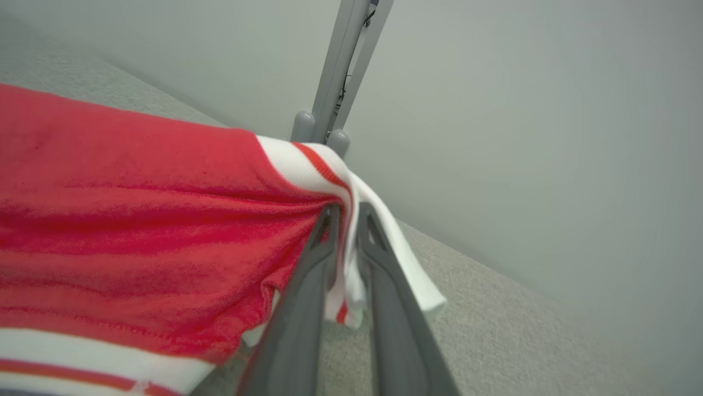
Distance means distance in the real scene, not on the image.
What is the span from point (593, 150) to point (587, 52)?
0.384 ft

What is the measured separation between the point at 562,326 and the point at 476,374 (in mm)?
125

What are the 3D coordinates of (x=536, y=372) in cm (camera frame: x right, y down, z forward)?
(12.8, 12.2, 17.9)

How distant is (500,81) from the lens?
0.32 metres

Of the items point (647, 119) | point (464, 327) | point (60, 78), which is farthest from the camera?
point (647, 119)

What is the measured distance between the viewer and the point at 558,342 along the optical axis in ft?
0.69

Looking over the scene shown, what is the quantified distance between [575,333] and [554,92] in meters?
0.26

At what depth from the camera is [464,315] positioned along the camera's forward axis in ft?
0.63

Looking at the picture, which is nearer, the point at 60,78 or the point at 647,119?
the point at 60,78

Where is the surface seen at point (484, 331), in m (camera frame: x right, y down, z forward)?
(0.095, 0.097, 0.188)

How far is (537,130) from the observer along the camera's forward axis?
33.2cm

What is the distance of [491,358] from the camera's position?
174 mm

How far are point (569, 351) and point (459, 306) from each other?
0.11m

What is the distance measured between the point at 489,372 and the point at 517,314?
7.0cm

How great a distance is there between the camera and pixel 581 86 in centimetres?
30.0

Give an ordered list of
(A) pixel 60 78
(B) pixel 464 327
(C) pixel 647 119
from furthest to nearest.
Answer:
(C) pixel 647 119, (A) pixel 60 78, (B) pixel 464 327

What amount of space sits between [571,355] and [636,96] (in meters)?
0.29

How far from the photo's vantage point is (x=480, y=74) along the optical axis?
32.7 centimetres

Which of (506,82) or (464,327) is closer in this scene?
(464,327)

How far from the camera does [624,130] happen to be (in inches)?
12.00

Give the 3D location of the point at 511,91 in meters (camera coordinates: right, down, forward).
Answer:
(0.195, -0.126, 0.323)

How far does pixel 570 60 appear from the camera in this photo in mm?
293
